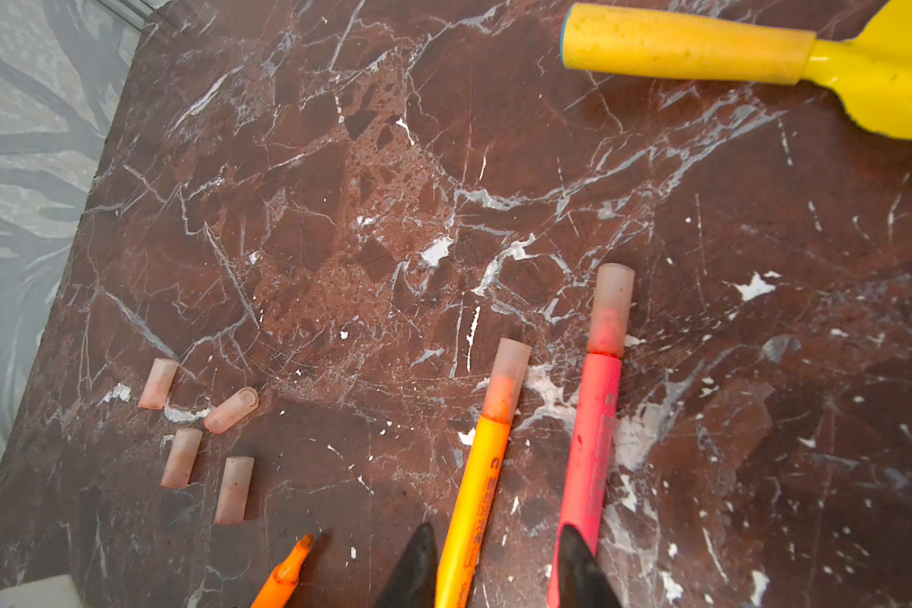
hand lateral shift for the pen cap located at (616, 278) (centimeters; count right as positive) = 5.6
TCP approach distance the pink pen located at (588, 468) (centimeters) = 5.5
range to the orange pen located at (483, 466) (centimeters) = 18.2
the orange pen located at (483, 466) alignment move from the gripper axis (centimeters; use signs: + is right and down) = [-0.1, 5.3]
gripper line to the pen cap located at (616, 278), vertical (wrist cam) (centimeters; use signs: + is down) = -2.0
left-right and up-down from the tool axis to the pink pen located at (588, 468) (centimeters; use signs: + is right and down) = [4.0, 3.7]
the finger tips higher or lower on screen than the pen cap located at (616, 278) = lower
